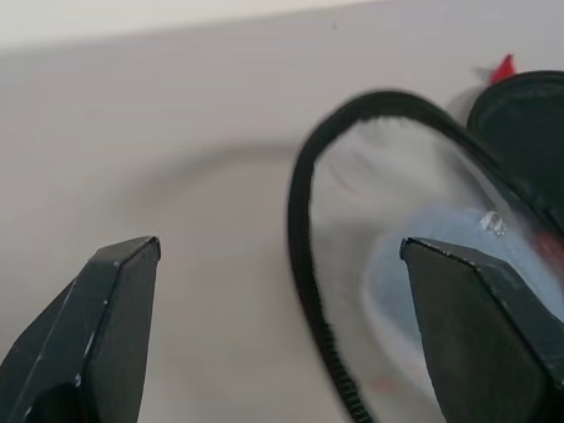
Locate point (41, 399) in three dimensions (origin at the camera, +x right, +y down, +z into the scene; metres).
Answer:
(-0.029, 0.023, 0.056)

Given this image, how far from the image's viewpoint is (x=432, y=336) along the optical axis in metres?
0.093

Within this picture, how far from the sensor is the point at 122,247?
8.7 cm

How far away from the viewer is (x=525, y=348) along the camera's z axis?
6.6 centimetres

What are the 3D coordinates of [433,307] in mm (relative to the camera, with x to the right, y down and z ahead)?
(28, 18, 93)

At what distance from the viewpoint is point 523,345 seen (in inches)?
2.62

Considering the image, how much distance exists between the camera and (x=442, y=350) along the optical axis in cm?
8.8

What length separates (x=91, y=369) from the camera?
2.35 inches

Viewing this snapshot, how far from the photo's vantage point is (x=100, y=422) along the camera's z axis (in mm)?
62

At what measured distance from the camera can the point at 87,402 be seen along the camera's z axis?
0.194 ft

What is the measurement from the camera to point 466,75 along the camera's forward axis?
0.320 m

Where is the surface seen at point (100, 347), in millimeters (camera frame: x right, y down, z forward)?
(-24, 18, 63)
